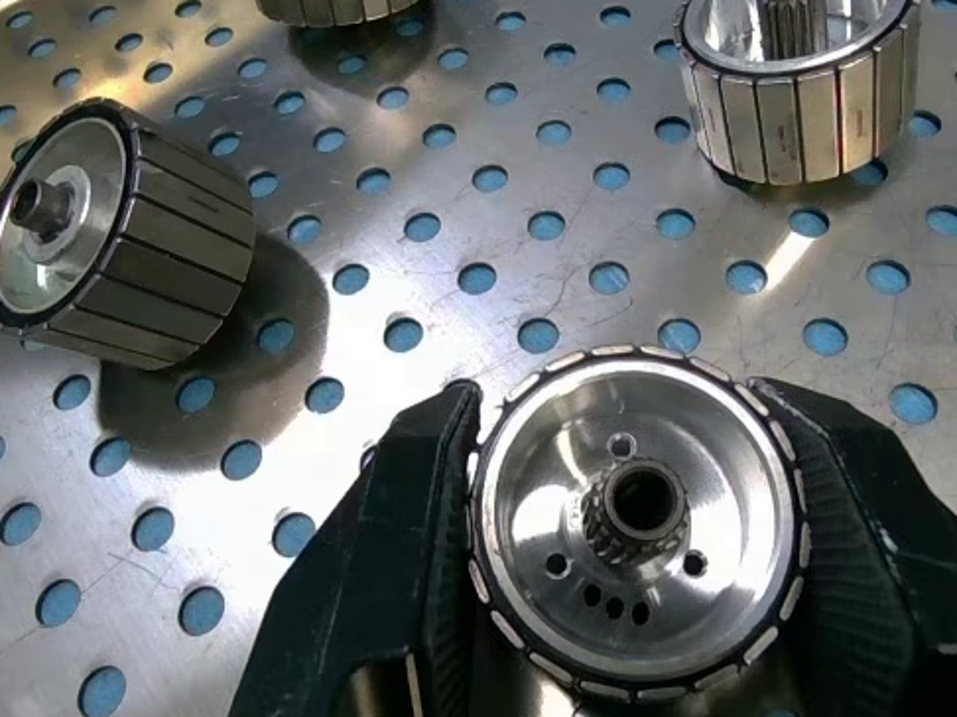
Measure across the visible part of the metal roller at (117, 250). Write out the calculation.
Physical size ≈ 3.4 cm
Edge pixels: (83, 352), (158, 128)
Size in the image = √((158 - 83)² + (352 - 128)²) = 236 px
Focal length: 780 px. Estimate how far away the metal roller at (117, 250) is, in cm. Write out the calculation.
Depth = focal length · physical size / size in the image = 780 · 3.4 / 236 = 11.2 cm
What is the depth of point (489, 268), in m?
0.128
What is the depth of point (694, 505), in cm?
8.6
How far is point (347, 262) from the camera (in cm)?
13.2
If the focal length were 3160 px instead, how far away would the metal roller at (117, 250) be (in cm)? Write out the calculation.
Depth = focal length · physical size / size in the image = 3160 · 3.4 / 236 = 45.5 cm
